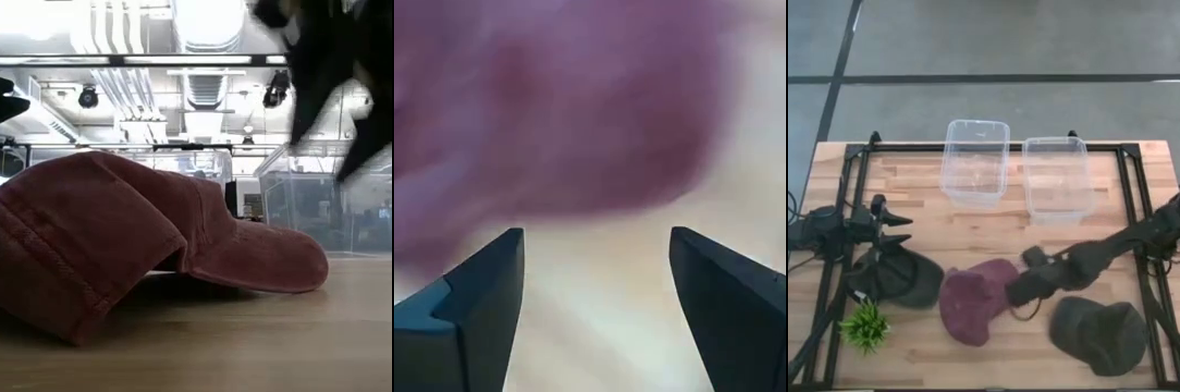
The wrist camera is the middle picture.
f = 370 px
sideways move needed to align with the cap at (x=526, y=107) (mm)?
Maybe 33 millimeters to the left.

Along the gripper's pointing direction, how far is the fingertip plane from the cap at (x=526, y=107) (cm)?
Something like 11.5 centimeters.

